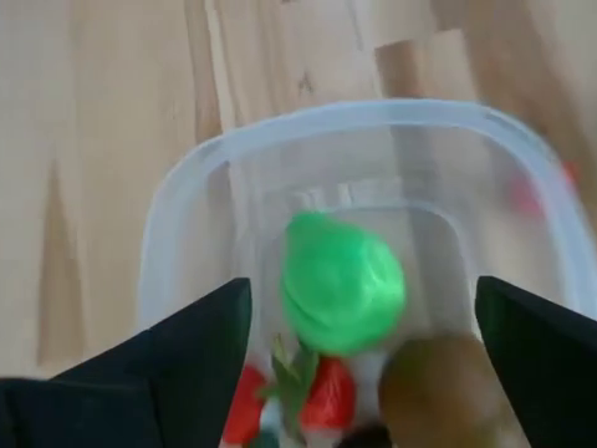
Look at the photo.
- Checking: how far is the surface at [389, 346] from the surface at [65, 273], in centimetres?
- My estimate is 18.0 cm.
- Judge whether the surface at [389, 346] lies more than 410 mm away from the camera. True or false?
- false
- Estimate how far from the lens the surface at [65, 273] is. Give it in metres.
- Approximately 0.232 m.
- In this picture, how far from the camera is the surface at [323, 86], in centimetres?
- Estimated at 20.8 cm.
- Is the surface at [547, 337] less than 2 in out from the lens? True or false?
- false
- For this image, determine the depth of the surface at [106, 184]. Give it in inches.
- Its depth is about 9.1 in.
